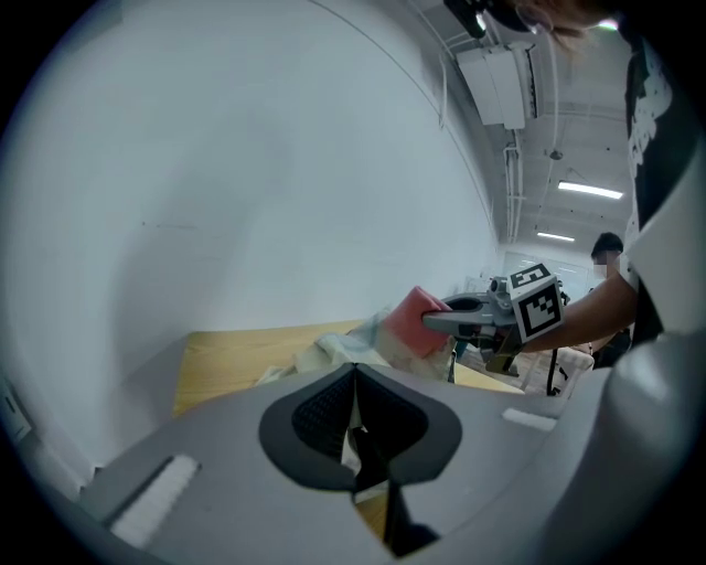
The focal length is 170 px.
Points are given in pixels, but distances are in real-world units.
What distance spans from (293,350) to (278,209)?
36.3 cm

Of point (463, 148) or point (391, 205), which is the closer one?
point (391, 205)

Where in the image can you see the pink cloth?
(417, 321)

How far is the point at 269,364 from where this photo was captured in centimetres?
30.2

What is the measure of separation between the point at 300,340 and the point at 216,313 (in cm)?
23.1

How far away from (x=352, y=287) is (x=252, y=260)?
350 mm

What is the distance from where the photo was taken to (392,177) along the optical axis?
2.061ft

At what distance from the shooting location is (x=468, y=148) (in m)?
1.23

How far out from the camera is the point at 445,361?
26.8 cm

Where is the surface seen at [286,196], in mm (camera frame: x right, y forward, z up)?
(-181, 400, 224)

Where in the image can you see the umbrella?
[342, 351]

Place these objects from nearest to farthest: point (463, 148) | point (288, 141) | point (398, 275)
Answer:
point (288, 141)
point (398, 275)
point (463, 148)

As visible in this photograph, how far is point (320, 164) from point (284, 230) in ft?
0.75

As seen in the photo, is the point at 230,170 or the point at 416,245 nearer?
the point at 230,170

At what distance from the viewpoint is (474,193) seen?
1482 mm

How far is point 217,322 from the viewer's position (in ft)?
1.15

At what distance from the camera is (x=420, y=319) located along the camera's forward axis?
248 millimetres

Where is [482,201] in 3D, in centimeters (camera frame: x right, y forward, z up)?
(170.5, 176.6, 105.3)

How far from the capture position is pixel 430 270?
1008mm
